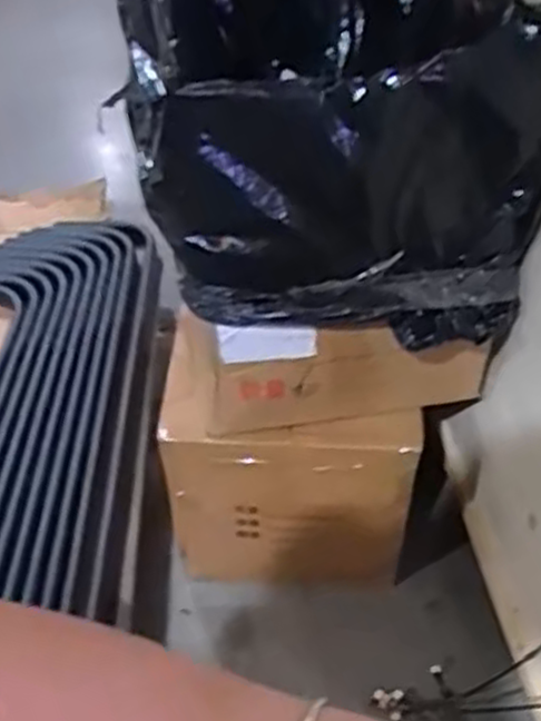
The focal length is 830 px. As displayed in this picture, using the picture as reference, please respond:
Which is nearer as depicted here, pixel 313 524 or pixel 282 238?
pixel 282 238

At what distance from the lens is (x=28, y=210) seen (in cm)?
163.4

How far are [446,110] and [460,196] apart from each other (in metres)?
0.082

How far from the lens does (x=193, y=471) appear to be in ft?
3.403

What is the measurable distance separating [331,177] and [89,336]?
0.798 meters

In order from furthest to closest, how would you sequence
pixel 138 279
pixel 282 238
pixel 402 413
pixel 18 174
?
pixel 18 174 → pixel 138 279 → pixel 402 413 → pixel 282 238

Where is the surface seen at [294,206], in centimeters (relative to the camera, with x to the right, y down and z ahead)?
(2.2, -13.6, 77.5)

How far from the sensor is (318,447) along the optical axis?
988 mm

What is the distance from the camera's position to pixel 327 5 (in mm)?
1113

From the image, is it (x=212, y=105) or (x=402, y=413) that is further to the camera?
(x=402, y=413)

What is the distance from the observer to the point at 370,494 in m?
1.018

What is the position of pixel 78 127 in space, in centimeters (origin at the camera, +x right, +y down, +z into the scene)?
(-46.7, -55.9, 215.0)

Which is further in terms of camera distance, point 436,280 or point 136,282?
point 136,282

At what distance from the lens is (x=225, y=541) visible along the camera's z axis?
3.677 feet

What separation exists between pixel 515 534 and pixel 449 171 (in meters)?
0.478

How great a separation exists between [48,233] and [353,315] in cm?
84.9

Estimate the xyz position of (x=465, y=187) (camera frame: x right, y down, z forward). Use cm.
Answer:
(17.9, -15.5, 78.4)

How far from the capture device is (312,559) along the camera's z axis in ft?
3.699

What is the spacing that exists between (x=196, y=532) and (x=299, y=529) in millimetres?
148

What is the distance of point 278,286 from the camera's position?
0.822 m

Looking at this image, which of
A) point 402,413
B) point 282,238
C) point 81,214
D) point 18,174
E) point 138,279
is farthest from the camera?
point 18,174

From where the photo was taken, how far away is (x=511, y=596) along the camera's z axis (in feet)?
3.600
